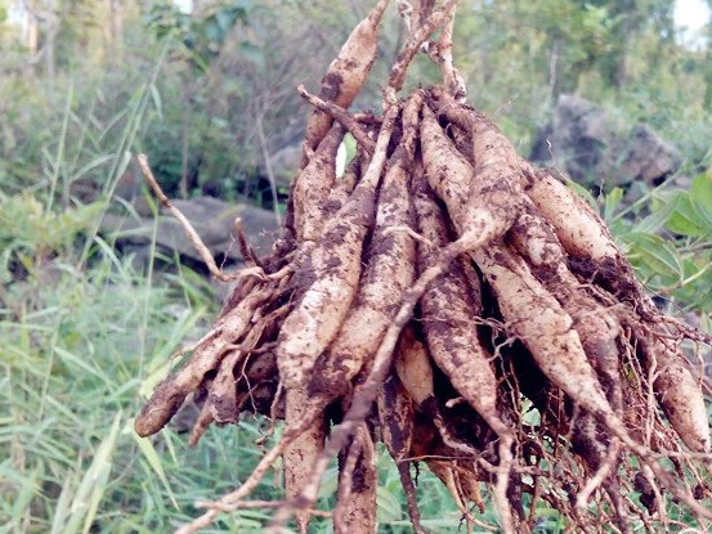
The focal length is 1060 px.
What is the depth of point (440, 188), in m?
0.70
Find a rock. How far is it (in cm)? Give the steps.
Position in the image: (205, 225)
Opposite edges: (99, 230), (278, 228)
Size in pixels = √((278 - 99)² + (230 - 228)²) = 179 px
Real size ≈ 35.1 cm
Distance = focal length · real size / size in pixels = 1060 · 35.1 / 179 = 207.9 cm
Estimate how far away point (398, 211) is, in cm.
69.1
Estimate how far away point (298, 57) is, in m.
2.41
